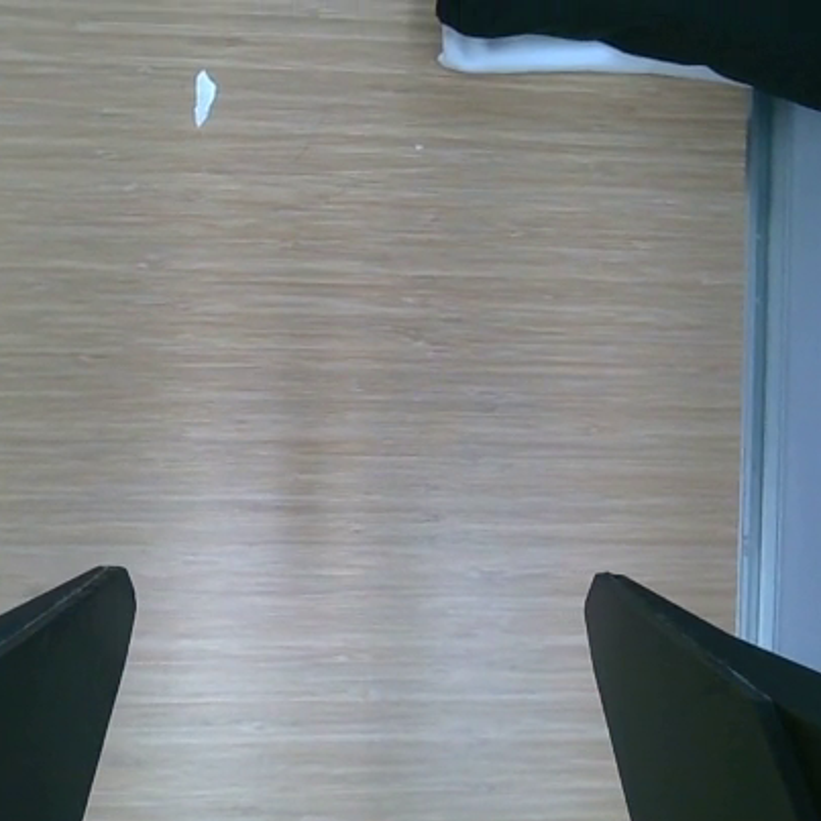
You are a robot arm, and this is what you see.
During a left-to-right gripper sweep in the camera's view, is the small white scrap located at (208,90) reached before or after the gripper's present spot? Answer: before
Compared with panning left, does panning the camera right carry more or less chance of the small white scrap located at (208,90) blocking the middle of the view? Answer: less
